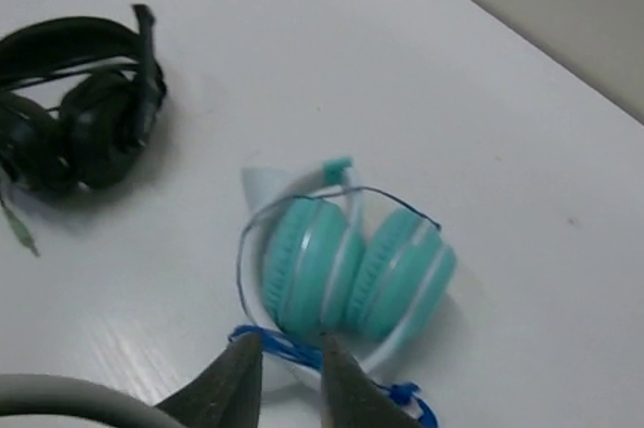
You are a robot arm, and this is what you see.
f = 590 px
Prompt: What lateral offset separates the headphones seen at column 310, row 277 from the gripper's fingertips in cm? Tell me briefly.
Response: Estimate: 0.4 cm right.

